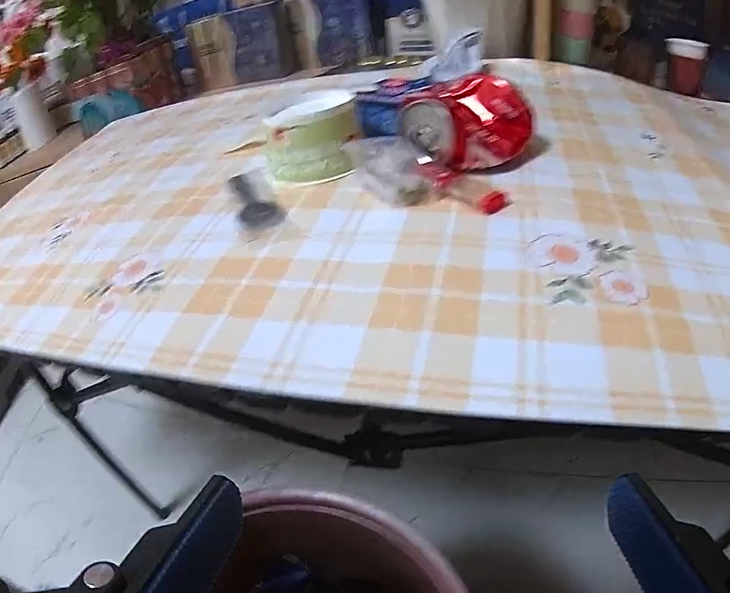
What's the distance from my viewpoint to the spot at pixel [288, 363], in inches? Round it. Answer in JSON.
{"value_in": 8}
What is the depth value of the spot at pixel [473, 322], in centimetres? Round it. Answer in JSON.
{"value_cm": 20}
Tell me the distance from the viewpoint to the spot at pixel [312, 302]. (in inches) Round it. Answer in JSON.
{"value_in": 9}
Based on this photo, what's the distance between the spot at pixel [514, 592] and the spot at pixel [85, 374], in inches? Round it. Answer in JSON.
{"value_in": 23}
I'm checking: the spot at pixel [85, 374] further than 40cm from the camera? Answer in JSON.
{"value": false}
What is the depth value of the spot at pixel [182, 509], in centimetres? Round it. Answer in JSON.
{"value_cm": 67}
